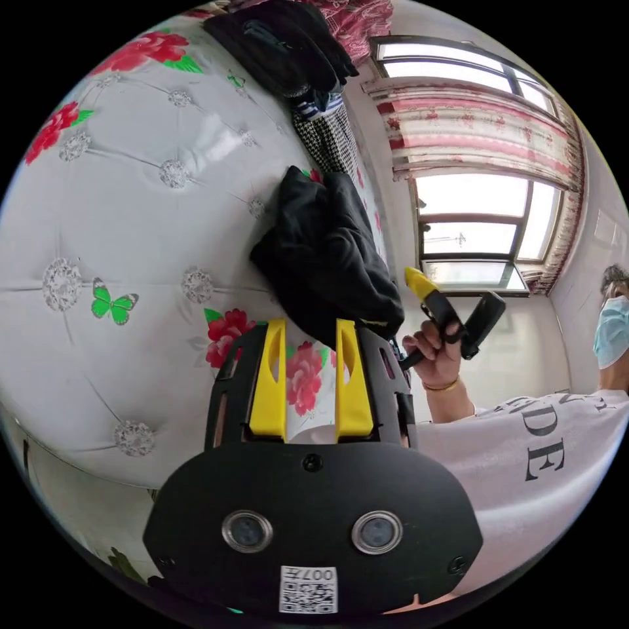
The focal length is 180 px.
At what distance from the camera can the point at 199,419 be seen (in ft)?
0.420

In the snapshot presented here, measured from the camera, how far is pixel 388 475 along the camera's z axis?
0.042 metres

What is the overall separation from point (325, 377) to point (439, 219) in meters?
2.275

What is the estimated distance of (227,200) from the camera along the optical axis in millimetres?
164

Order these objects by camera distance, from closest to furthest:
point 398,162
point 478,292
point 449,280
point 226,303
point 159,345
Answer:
point 159,345 < point 226,303 < point 398,162 < point 478,292 < point 449,280

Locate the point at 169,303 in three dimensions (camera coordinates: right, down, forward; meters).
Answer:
(-0.118, -0.013, 0.118)

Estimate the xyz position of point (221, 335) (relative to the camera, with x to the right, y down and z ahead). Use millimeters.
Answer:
(-93, 16, 165)

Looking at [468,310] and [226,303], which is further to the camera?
[468,310]

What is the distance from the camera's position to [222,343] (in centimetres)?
16.5

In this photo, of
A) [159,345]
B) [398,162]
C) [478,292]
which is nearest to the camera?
[159,345]

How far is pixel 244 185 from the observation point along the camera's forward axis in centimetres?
18.3

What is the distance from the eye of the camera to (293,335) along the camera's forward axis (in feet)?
0.913

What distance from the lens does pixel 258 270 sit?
21.4 centimetres

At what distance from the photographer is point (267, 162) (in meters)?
0.215

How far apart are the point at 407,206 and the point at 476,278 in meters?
1.363

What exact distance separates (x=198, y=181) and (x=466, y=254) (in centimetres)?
274.1

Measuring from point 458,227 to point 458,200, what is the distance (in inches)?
13.48

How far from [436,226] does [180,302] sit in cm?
250.4

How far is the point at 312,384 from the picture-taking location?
1.067ft

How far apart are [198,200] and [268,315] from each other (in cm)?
15.4

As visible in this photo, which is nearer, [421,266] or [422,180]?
[422,180]

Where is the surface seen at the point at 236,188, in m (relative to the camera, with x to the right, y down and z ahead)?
(-0.095, -0.155, 0.173)

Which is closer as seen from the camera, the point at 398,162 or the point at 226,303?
the point at 226,303
